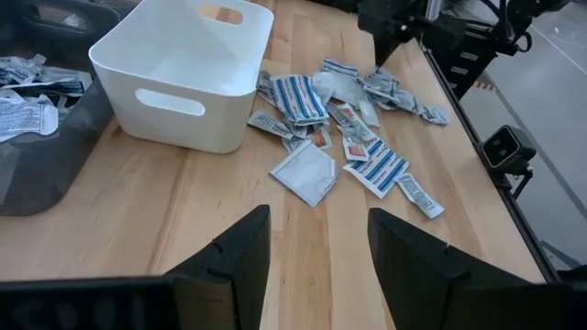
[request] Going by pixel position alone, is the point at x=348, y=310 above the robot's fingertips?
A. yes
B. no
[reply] B
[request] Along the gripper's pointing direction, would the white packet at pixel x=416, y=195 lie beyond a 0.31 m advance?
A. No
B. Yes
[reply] A
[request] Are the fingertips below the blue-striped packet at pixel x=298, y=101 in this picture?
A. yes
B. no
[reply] A
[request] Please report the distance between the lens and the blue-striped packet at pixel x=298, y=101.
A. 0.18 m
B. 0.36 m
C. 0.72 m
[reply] B
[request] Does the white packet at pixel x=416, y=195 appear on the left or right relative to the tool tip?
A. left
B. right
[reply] B
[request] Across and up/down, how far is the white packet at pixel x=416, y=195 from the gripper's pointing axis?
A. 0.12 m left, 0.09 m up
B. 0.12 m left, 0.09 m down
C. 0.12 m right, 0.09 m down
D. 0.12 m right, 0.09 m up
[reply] C
